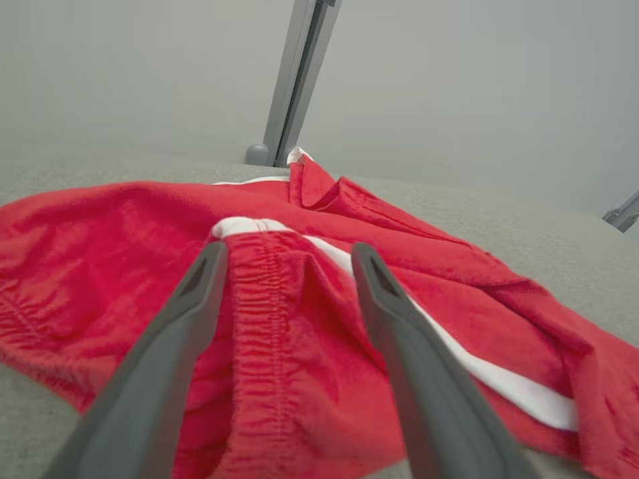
Question: Compute the depth of point (481, 28) in camera coordinates. Roughly is fine.
Answer: approximately 520 millimetres

Question: Out of point (428, 104) and the garment @ (73, 253), which one is the farther away?
Answer: point (428, 104)

Question: Tell me how far into the scene point (497, 34) sits, measured from the camera. Roughly is fine.
Answer: approximately 532 millimetres

